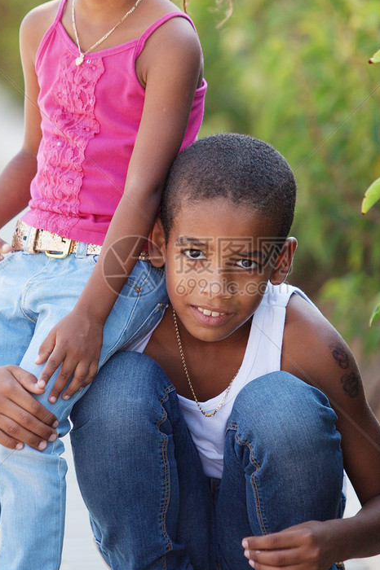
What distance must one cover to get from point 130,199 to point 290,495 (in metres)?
0.68

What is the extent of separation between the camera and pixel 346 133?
9.86 m

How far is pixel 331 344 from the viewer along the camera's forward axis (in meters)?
5.43

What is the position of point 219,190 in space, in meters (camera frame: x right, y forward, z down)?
(0.06, 5.21, -0.19)

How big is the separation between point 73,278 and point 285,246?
0.44m

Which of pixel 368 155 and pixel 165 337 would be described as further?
pixel 368 155

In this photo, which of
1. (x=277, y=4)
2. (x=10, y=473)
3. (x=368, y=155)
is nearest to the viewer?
(x=10, y=473)

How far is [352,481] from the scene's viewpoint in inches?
216

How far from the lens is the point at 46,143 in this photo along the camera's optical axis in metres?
5.73

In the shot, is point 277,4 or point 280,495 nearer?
point 280,495

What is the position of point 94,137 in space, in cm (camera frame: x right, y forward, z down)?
(-20, 553, -31)

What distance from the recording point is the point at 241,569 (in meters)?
5.48

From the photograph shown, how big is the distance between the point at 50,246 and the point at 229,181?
0.51 m

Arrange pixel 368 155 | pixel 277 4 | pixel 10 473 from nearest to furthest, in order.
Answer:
pixel 10 473, pixel 368 155, pixel 277 4

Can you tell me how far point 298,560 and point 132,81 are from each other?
112cm

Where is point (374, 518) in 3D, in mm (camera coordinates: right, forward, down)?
(371, 5244, 469)

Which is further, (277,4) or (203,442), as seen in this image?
(277,4)

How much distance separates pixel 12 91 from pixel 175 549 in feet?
65.7

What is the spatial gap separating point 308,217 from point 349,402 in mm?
4728

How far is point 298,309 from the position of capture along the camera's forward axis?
18.0ft

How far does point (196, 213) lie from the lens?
17.1ft

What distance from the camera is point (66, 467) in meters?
5.24

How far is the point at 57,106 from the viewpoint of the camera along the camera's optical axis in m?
5.64
